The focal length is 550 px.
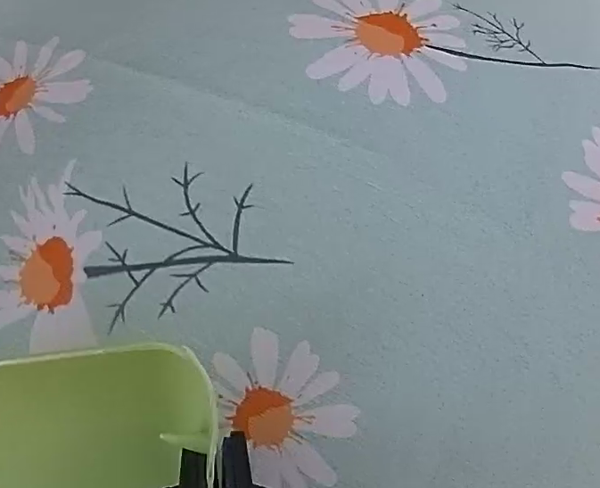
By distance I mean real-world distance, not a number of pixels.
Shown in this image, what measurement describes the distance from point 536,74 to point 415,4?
49 mm

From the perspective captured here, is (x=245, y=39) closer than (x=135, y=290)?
No

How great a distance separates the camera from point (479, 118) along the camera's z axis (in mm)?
162

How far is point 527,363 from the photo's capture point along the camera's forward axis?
133 mm

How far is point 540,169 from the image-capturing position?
6.09 inches

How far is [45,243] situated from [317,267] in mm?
81

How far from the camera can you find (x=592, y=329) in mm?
136

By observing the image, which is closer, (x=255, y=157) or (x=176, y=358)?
(x=176, y=358)

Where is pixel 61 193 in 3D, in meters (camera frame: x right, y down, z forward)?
(-0.072, -0.017, 0.158)

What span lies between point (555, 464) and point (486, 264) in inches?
2.19

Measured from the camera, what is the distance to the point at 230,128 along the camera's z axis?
0.536ft

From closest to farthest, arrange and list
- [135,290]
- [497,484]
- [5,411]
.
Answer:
[5,411] → [497,484] → [135,290]

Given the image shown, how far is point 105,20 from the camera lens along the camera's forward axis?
187 mm

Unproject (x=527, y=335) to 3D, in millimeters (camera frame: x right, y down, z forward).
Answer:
(61, 22, 136)

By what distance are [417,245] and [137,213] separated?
0.259ft

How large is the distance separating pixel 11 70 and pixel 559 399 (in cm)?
21.2

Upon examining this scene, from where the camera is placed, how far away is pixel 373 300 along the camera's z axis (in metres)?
0.141

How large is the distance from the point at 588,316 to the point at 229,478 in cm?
10.6

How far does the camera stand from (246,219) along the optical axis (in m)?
0.151

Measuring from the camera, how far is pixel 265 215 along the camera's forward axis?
0.151 metres

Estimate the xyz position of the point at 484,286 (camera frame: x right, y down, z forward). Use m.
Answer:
(0.050, 0.010, 0.141)

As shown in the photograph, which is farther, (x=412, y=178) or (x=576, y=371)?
(x=412, y=178)

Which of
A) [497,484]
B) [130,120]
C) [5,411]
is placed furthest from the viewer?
[130,120]
